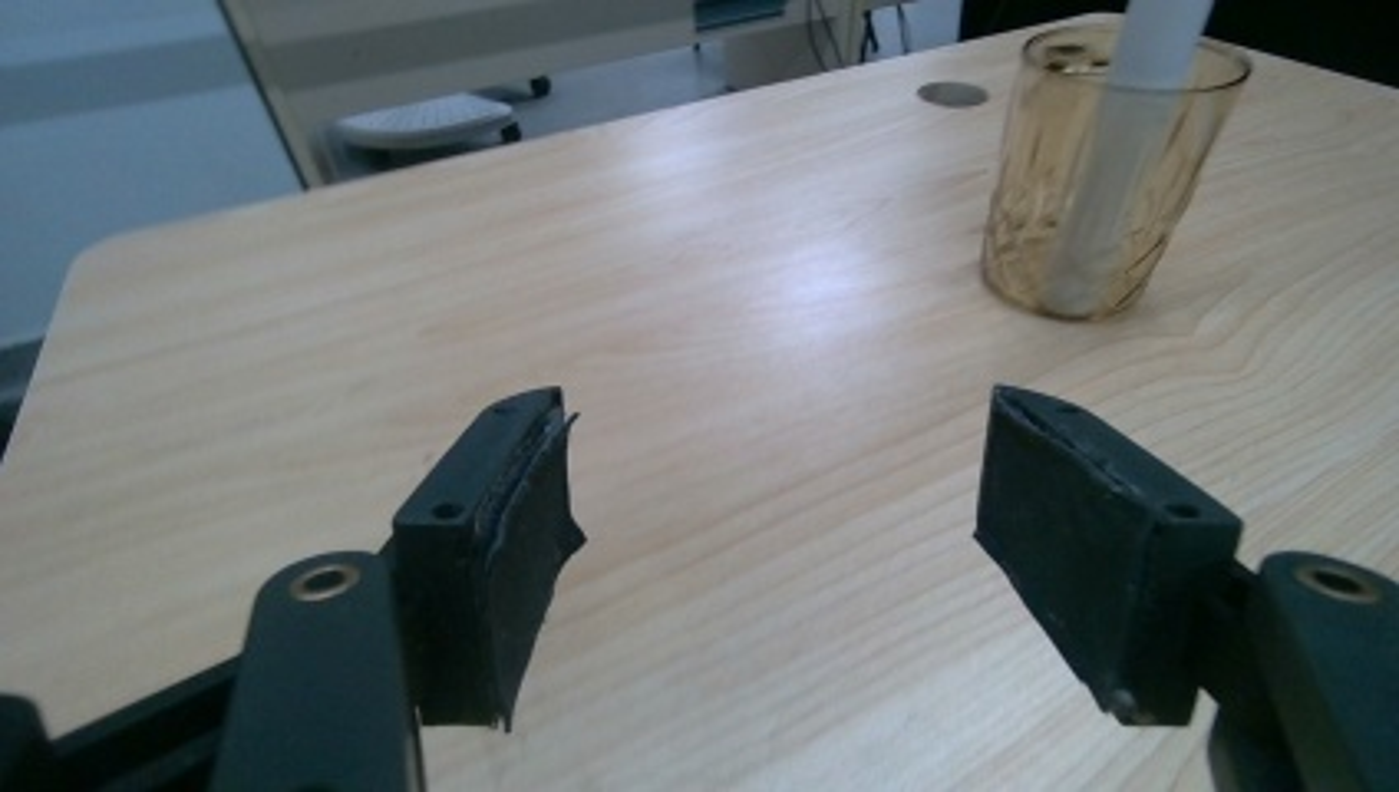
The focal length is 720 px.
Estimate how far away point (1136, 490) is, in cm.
7.3
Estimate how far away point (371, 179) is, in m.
0.445
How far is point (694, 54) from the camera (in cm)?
221.4
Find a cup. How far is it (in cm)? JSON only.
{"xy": [1103, 143], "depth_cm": 25.5}
